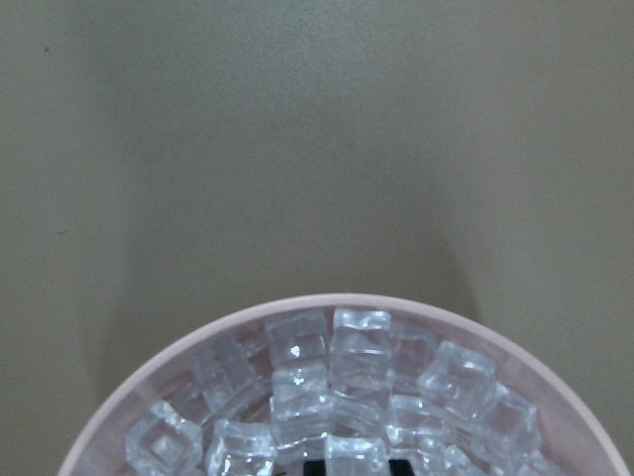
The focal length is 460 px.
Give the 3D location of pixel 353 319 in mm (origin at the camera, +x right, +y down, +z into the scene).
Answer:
(13, 31, 172)

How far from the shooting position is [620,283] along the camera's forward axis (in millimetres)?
241

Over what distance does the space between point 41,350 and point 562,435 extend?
0.815 feet

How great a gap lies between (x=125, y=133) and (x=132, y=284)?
3.14 inches

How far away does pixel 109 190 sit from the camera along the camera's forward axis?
243mm

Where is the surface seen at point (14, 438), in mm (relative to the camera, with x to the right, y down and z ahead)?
(-163, 109, 244)

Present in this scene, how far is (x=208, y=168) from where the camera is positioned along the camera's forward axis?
0.24m

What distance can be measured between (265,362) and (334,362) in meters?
0.03

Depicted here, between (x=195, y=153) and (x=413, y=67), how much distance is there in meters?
0.12

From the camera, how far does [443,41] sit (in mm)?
240

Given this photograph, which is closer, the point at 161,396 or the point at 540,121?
the point at 161,396

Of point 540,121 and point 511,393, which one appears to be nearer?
point 511,393

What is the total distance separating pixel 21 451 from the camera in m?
0.24

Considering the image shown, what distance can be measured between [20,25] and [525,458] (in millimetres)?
317

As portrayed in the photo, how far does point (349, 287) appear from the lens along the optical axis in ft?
0.79

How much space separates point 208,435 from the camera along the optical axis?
0.18 metres

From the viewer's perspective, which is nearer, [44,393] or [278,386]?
[278,386]

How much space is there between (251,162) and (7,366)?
170mm

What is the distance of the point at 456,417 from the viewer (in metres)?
0.18

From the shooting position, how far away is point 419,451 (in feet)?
0.61

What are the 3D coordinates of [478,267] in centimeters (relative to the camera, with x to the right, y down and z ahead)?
(8.5, 1.6, 24.1)
